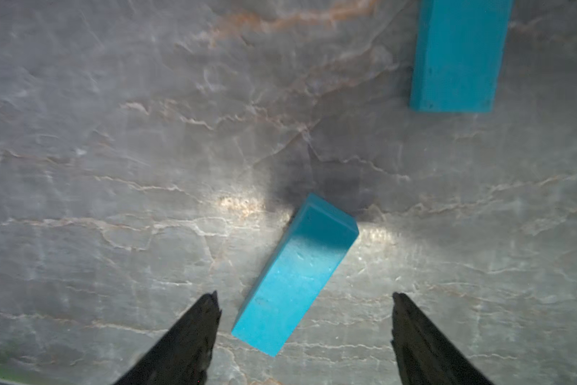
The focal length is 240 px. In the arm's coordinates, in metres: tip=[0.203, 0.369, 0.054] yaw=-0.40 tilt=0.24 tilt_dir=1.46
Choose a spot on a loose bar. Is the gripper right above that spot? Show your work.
Loose bar: at (293, 261)
Going straight down, the gripper lands at: (305, 269)
Error right in the picture ≈ -0.006 m
Error up in the picture ≈ 0.004 m
Picture right, in the arm's axes = (cos(yaw), sin(yaw)) = (cos(-0.40), sin(-0.40)) = (0.921, -0.389)
Picture up, in the arm's axes = (-sin(yaw), cos(yaw)) = (0.389, 0.921)
Move = error right × picture right + error up × picture up = -0.006 × (0.921, -0.389) + 0.004 × (0.389, 0.921) = (-0.004, 0.006) m
Target = tip + move = (0.203, 0.369) + (-0.004, 0.006) = (0.199, 0.375) m
Length of the move = √((-0.004)² + 0.006²) = 0.007 m
Lined up (within 0.02 m)? 0.007 < 0.02, so yes
